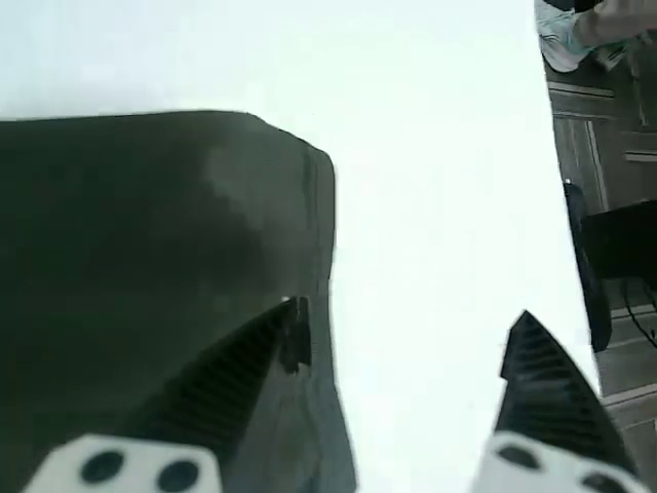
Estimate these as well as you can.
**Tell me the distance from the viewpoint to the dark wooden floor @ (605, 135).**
About 1546 mm

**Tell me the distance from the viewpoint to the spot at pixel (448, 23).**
About 347 mm

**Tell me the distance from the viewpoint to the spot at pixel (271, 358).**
About 106 mm

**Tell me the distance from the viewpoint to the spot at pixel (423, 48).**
About 335 mm

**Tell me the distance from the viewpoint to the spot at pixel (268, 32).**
About 292 mm

